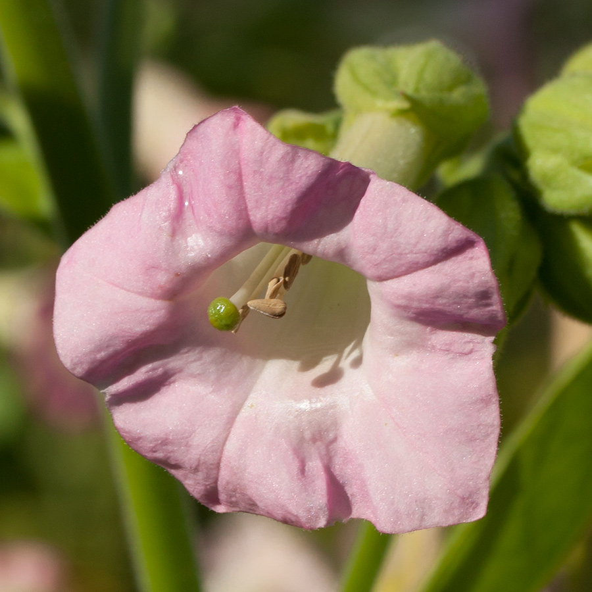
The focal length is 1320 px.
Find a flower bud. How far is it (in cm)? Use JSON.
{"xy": [406, 108], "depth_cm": 9.2}
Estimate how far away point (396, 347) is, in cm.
8.7
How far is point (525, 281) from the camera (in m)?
0.094
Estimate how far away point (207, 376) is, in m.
0.092
